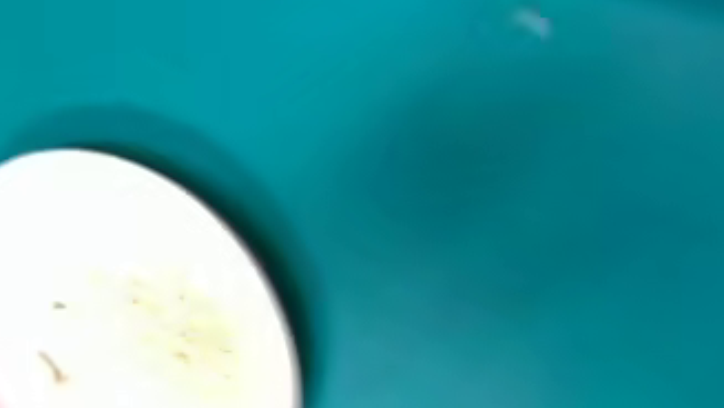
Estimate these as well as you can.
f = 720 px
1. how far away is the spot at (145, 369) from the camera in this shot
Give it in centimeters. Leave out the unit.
30.8
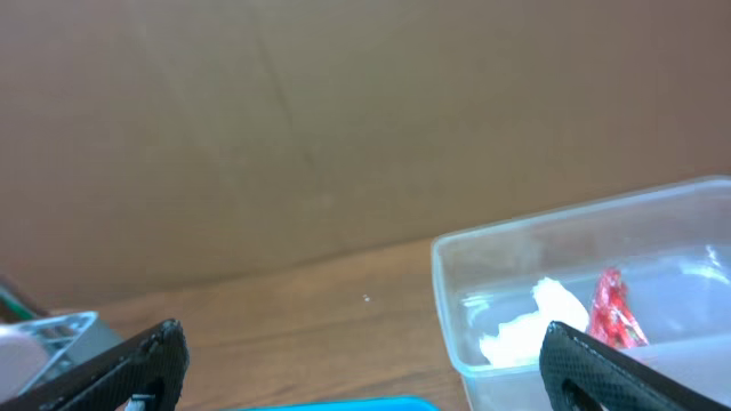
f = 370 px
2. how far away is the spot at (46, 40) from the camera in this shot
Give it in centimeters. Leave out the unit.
49.9
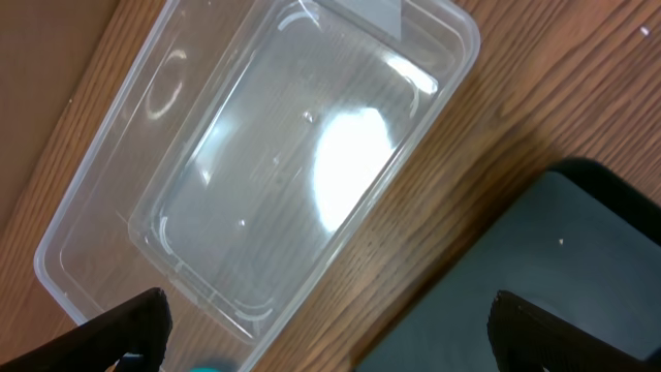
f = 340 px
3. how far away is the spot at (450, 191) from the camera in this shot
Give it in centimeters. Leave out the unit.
28.0
